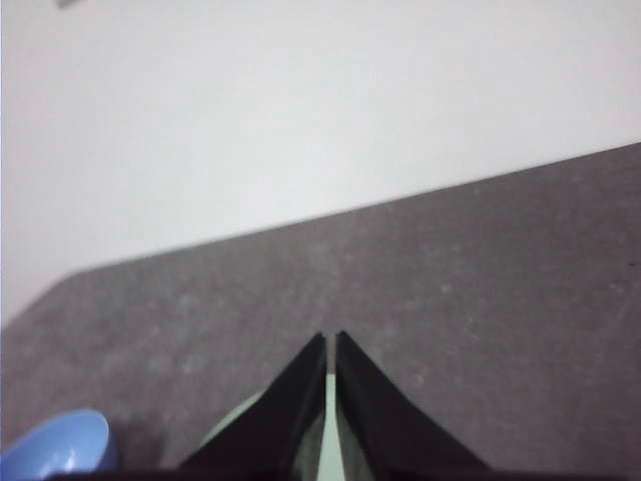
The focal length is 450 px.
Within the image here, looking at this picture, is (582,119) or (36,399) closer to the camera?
(36,399)

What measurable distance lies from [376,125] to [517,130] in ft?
0.691

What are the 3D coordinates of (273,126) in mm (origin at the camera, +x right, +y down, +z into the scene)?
(-89, -183, 737)

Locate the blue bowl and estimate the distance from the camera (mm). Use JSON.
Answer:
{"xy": [55, 454], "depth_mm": 463}

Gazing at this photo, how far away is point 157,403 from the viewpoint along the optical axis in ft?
1.706

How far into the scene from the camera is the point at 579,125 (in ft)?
2.173

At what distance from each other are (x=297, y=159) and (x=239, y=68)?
0.167 m

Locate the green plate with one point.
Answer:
[326,452]

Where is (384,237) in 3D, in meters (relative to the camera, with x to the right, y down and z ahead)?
(0.083, -0.002, 0.677)

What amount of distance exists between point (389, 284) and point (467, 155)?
0.272 meters

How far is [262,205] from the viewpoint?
2.679ft

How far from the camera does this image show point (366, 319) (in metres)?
0.529

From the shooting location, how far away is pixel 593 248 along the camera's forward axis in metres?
0.506

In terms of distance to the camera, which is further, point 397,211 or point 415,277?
point 397,211

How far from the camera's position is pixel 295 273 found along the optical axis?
26.46 inches

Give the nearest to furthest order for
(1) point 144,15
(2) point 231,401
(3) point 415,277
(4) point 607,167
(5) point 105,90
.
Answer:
(2) point 231,401 → (3) point 415,277 → (4) point 607,167 → (1) point 144,15 → (5) point 105,90

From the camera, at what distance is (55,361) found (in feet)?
2.210

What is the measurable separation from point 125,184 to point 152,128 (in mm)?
133

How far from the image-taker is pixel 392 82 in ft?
2.208
